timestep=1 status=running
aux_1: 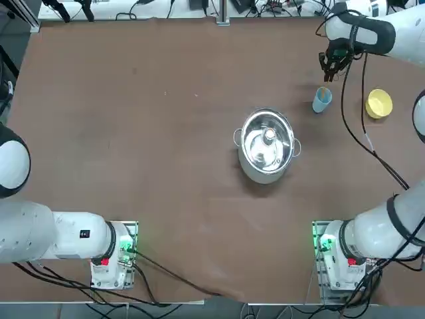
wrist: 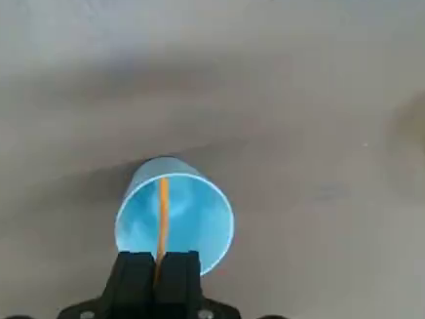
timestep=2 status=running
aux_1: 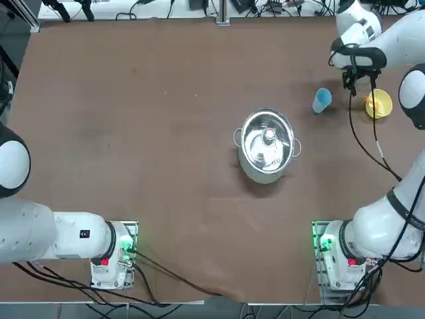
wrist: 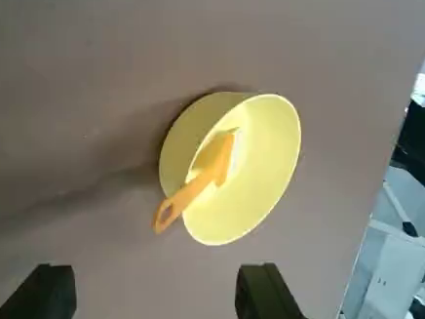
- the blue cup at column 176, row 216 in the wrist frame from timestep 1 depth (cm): 32
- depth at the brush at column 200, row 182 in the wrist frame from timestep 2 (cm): 25
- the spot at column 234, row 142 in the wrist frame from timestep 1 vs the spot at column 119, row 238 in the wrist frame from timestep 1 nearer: spot at column 119, row 238 in the wrist frame from timestep 1
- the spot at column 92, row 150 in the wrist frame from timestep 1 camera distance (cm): 30
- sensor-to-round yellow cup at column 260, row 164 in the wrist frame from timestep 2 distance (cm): 32
